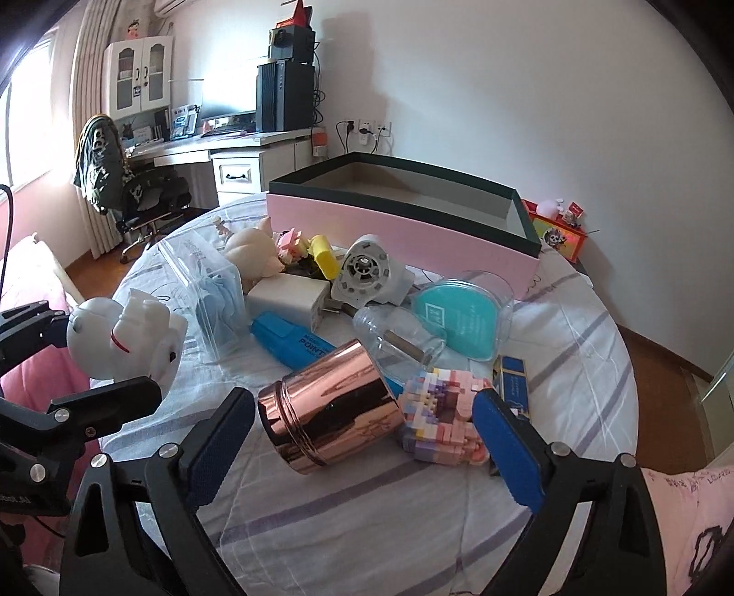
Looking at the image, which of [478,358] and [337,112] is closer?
[478,358]

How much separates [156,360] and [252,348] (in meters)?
0.076

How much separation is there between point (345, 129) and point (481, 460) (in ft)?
5.132

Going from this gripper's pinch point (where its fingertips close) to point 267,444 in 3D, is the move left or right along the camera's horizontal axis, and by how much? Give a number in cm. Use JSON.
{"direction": "left", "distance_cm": 4.8}

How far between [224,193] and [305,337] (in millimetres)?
1277

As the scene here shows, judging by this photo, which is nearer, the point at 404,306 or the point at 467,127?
the point at 404,306

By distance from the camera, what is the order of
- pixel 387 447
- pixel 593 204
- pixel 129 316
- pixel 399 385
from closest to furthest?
pixel 129 316 → pixel 387 447 → pixel 399 385 → pixel 593 204

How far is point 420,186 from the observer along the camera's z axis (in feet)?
1.394

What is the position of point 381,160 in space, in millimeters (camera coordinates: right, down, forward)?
(34, -257, 424)

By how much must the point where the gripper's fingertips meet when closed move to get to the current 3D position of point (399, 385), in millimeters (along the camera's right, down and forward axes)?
(20, 4, 26)

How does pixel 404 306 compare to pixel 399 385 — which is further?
pixel 404 306

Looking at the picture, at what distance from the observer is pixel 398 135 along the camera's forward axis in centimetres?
121.7

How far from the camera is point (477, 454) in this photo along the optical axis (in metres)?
0.114

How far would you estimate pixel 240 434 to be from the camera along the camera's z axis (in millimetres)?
93

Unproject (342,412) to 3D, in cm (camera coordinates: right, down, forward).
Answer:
(-0.7, 3.7, 10.2)

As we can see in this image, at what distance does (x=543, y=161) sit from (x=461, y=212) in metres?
1.129

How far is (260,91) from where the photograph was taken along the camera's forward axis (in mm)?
936

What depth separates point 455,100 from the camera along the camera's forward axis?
1.004 m

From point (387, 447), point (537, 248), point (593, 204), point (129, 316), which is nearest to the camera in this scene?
point (129, 316)

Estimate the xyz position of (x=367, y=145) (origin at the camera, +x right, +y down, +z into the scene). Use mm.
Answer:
(31, -880, 1285)

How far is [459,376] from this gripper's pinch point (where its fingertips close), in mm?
53

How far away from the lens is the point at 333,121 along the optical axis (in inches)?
49.83

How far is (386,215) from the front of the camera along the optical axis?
0.796 feet

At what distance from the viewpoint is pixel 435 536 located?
9.5cm

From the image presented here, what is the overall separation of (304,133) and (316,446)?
4.777ft

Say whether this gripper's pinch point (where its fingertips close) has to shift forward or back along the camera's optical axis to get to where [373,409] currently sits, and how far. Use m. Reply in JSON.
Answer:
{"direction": "back", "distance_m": 0.025}

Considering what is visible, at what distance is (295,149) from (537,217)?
1160 mm
